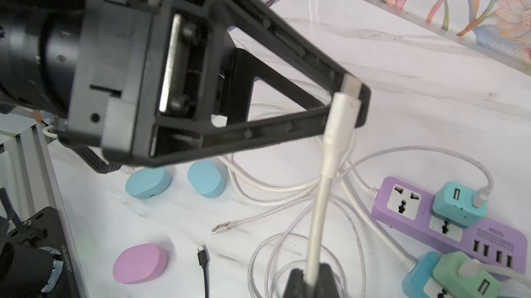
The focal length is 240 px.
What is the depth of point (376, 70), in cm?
46.2
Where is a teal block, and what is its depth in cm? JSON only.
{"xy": [477, 291], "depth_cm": 21.3}
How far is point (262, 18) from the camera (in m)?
0.094
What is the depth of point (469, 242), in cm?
27.1
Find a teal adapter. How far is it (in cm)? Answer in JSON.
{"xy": [453, 203], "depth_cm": 25.2}
